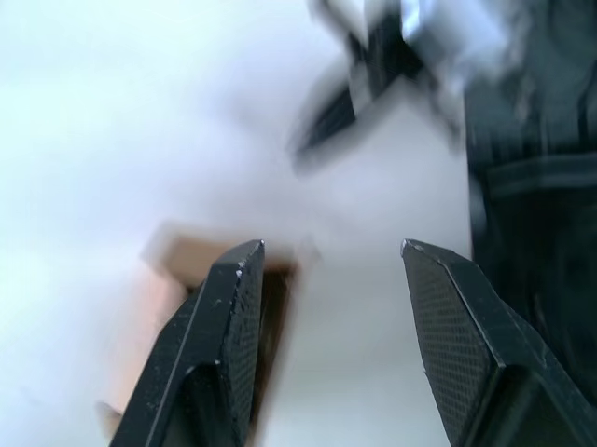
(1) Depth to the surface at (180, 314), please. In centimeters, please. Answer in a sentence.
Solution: In this image, the depth of the surface at (180, 314) is roughly 6.6 cm.
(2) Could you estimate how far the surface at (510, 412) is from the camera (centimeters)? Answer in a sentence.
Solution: The distance from the camera to the surface at (510, 412) is 5.9 cm.
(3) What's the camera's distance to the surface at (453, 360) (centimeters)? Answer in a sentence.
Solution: The surface at (453, 360) appears at a camera distance of 6.9 cm.
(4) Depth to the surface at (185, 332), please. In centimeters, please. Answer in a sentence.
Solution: Measured from the camera, the surface at (185, 332) is 6.2 cm away.
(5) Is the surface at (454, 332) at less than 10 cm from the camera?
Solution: Yes
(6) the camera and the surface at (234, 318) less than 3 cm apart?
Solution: No
